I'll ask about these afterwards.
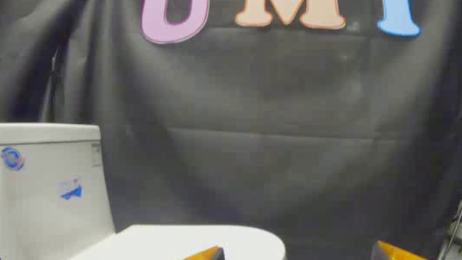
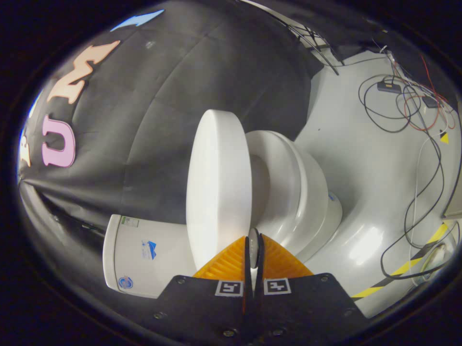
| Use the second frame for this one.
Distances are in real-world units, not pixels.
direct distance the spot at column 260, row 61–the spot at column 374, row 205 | 779mm |
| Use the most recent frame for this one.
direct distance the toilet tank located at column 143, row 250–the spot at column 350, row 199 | 727mm |
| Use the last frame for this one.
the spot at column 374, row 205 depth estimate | 354mm |
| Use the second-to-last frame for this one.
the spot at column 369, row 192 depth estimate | 798mm |
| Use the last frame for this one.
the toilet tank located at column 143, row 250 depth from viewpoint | 364mm |
